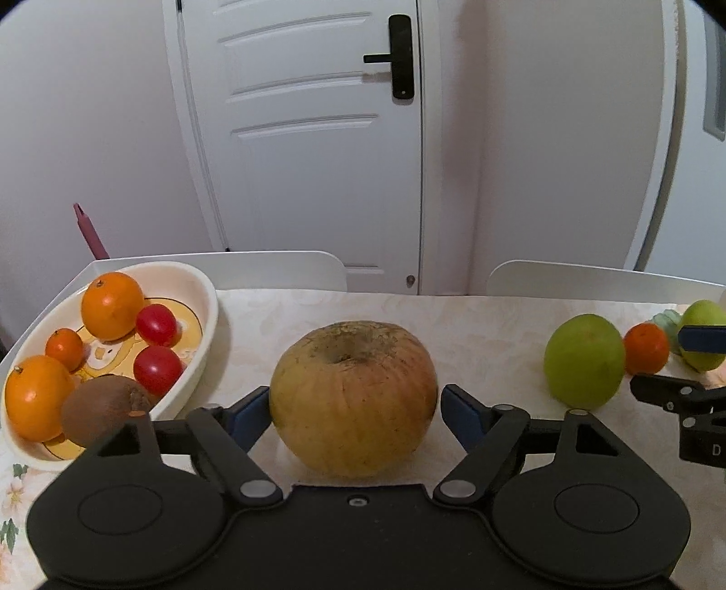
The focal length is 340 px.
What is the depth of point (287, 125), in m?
0.958
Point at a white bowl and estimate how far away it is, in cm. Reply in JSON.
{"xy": [203, 294], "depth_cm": 22.5}
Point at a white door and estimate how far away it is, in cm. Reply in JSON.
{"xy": [317, 159], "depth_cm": 102.9}
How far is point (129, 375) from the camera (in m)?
0.200
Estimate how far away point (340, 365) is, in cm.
12.1
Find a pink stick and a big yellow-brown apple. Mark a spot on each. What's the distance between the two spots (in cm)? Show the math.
Pink stick: at (90, 231), depth ≈ 36.5 cm
Big yellow-brown apple: at (354, 390), depth ≈ 11.4 cm
Gap in the image plane ≈ 41.3 cm
Depth gap = 36.5 − 11.4 = 25.1 cm
Straight-line distance = √(gap in the image plane² + depth gap²) = √(41.3² + 25.1²) = 48.3 cm
